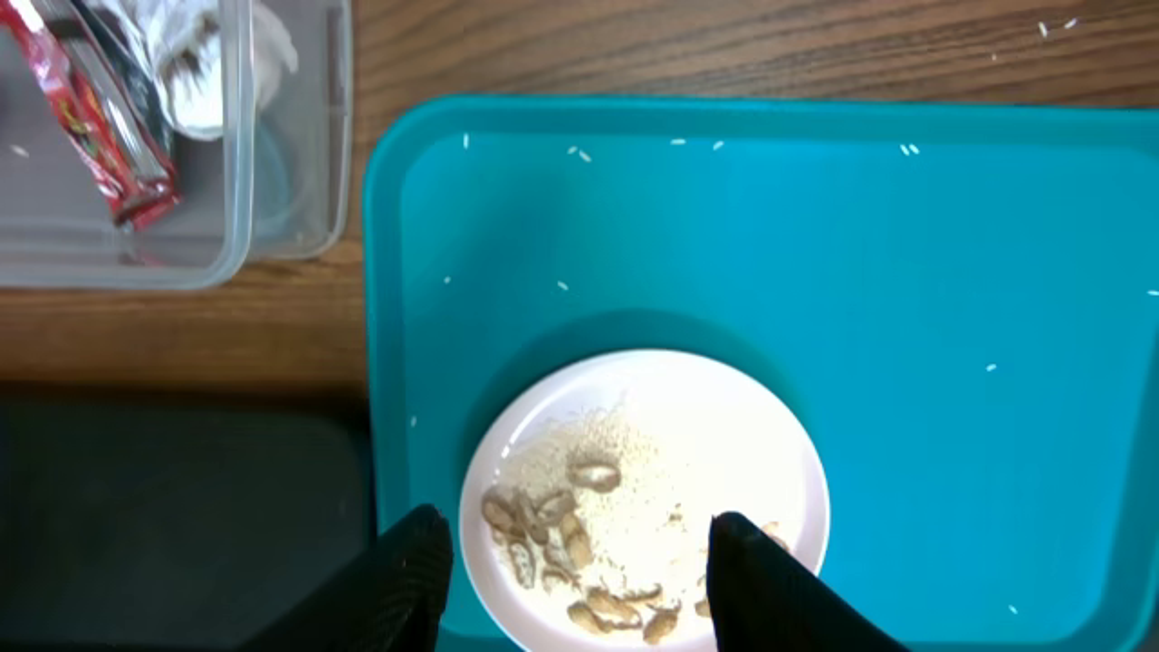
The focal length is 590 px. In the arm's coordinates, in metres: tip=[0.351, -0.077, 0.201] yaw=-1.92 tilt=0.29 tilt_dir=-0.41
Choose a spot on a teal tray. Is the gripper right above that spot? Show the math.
Teal tray: pixel (895, 252)
Going straight down, the gripper lands at: (572, 327)
Gap right in the picture ≈ 0.160 m
Gap up in the picture ≈ 0.039 m
Picture right, in the arm's axes = (cos(yaw), sin(yaw)) = (cos(-1.92), sin(-1.92)) = (-0.342, -0.940)
Picture up, in the arm's axes = (-sin(yaw), cos(yaw)) = (0.940, -0.342)
Move = gap right × picture right + gap up × picture up = 0.160 × (-0.342, -0.940) + 0.039 × (0.940, -0.342) = (-0.018, -0.164) m
Goal = tip + move = (0.351, -0.077) + (-0.018, -0.164) = (0.333, -0.241) m
Distance to move = √((-0.018)² + (-0.164)²) = 0.165 m
Lined up (within 0.02 m)? 0.165 ≥ 0.02, so no
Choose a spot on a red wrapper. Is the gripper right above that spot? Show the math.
Red wrapper: pixel (131, 165)
Going straight down, the gripper lands at: (572, 327)
Gap right in the picture ≈ -0.193 m
Gap up in the picture ≈ 0.076 m
Picture right, in the arm's axes = (cos(yaw), sin(yaw)) = (cos(-1.92), sin(-1.92)) = (-0.342, -0.940)
Picture up, in the arm's axes = (-sin(yaw), cos(yaw)) = (0.940, -0.342)
Move = gap right × picture right + gap up × picture up = -0.193 × (-0.342, -0.940) + 0.076 × (0.940, -0.342) = (0.137, 0.155) m
Goal = tip + move = (0.351, -0.077) + (0.137, 0.155) = (0.488, 0.078) m
Distance to move = √(0.137² + 0.155²) = 0.207 m
Lined up (within 0.02 m)? 0.207 ≥ 0.02, so no
